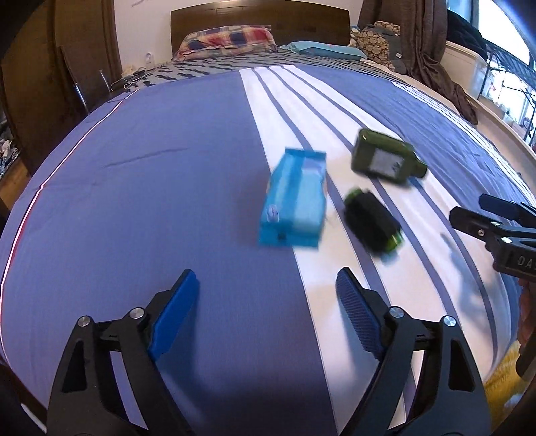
Question: which is tinier in reality, the black cylinder or the flat blue packet?
Answer: The black cylinder.

Question: What is the camera-frame offset (left/right, up/down, forward/back) of the black cylinder near column 372, row 222 relative to the flat blue packet near column 295, row 199? Roughly is fine.
Answer: Right 51 mm, down 16 mm and back 13 mm.

Question: If you use the flat blue packet as a reference, is the dark green bottle on the left or the right in the photo?
Answer: Right.

